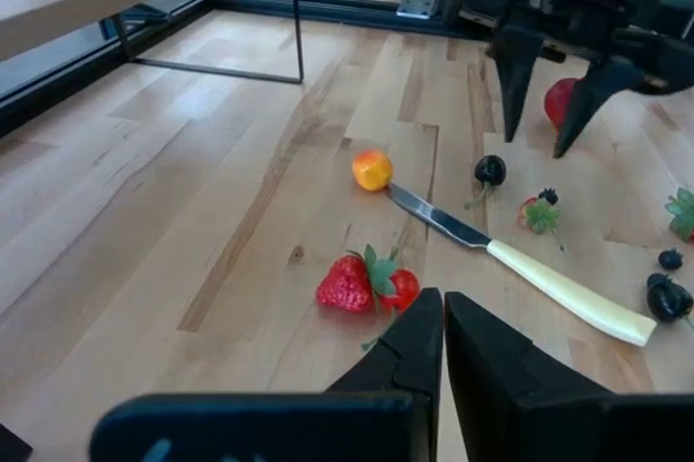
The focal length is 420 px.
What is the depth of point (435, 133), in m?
0.405
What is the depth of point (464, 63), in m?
0.546
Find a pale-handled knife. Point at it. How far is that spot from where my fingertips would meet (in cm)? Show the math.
Where the fingertips would meet: at (444, 307), depth ≈ 11.0 cm
Pale-handled knife: at (612, 318), depth ≈ 24.2 cm
Forward = object depth − fingertip depth = 24.2 − 11.0 = 13.2 cm
Right of the fingertips ≈ 11.0 cm
Down from the fingertips ≈ 3.0 cm
Distance = √(forward² + right² + down²) = √(13.2² + 11.0² + 3.0²) = 17.4 cm
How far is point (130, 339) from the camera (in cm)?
21.9
